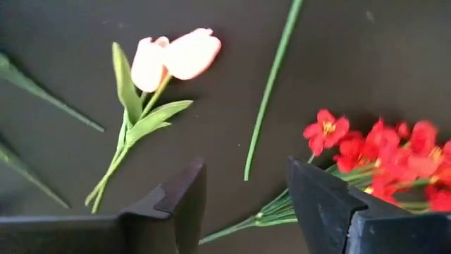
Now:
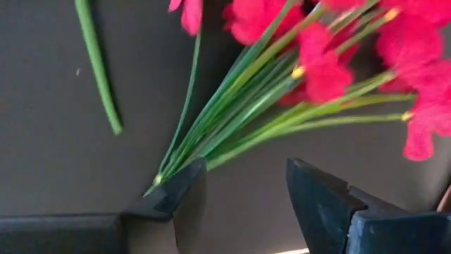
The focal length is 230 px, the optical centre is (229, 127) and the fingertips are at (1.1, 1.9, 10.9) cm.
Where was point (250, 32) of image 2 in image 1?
[348, 161]
